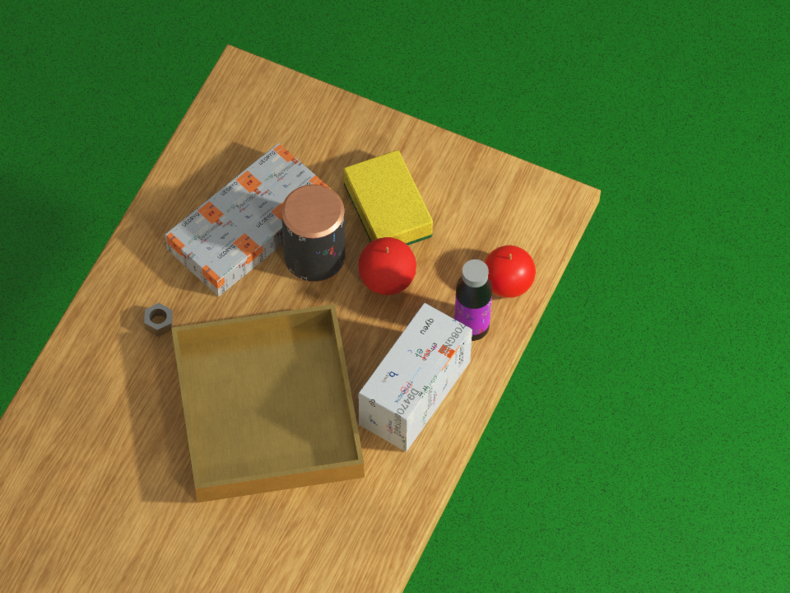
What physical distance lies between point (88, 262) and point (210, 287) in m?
0.95

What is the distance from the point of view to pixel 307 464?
3066 mm

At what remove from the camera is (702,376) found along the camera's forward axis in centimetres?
399.9

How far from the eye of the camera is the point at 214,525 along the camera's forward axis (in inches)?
119.26

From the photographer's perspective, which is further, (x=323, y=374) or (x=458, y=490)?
(x=458, y=490)

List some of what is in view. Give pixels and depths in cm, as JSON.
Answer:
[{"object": "bottle", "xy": [474, 298], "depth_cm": 306.8}, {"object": "box", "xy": [239, 221], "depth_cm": 319.0}]

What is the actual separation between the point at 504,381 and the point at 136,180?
120.0cm

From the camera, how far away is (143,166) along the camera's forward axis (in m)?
4.18

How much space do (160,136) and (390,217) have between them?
108.9 centimetres

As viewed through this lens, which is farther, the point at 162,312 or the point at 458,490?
the point at 458,490

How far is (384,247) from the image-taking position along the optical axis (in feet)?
10.30

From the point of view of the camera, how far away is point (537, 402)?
397.5 centimetres

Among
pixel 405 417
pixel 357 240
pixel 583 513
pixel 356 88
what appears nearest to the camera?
pixel 405 417

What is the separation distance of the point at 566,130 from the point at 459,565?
775 mm

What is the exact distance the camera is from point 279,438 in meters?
3.08

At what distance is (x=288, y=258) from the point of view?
316.9 centimetres

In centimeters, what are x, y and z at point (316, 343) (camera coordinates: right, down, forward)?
(-9.3, 5.6, 314.5)

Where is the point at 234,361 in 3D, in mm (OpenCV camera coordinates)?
(-190, 77, 3132)
